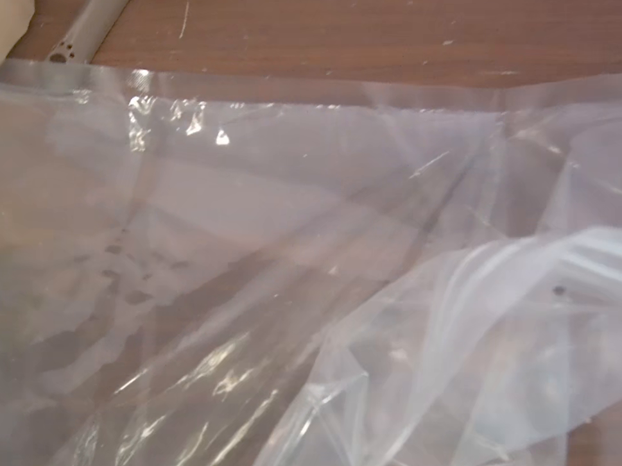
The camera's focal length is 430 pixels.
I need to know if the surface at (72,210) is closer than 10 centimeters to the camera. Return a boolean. false
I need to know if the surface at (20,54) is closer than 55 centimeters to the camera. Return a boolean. true
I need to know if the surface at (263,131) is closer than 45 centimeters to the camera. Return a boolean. true
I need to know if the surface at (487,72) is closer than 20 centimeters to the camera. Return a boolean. false
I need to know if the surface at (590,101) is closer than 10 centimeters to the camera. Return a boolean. false
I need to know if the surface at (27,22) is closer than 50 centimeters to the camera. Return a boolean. true
